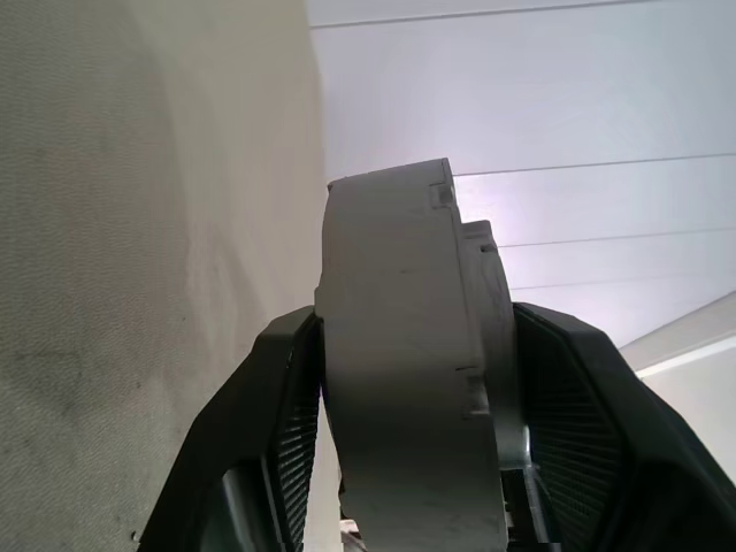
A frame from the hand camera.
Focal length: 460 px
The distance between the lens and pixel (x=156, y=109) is 14.7 cm.
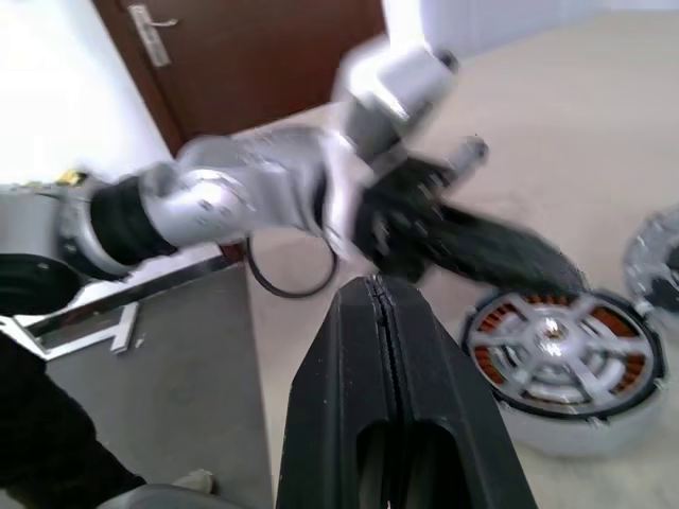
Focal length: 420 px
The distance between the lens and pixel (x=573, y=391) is 17.0 cm.
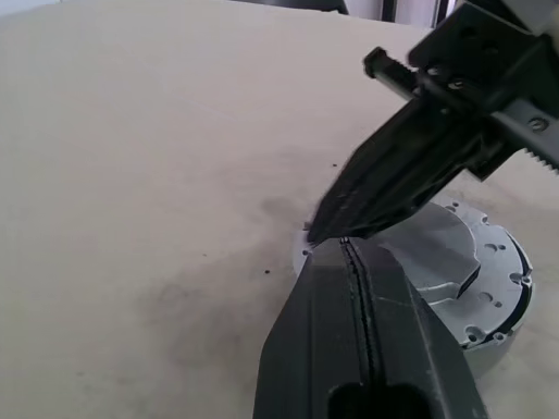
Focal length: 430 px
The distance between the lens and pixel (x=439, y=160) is 14.5 cm.
